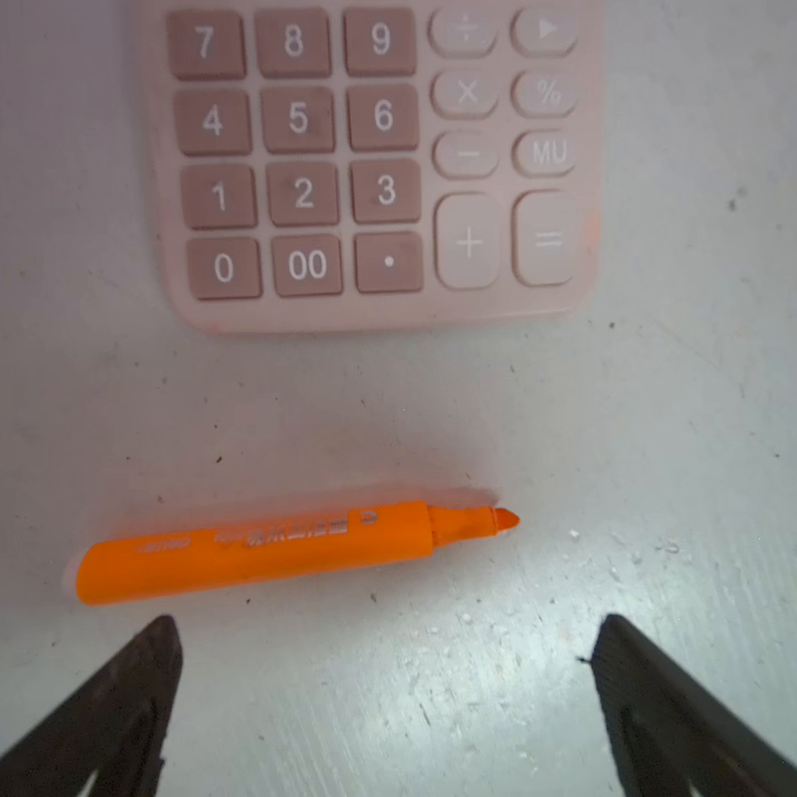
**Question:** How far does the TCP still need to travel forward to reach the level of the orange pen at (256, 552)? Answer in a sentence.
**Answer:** Counting only the direction the gripper points, the orange pen at (256, 552) is ahead of the jaw tips by 2.9 cm.

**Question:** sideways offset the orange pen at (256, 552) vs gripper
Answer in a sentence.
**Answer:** The side-to-side move that centers the gripper on the orange pen at (256, 552) is 3.4 cm left.

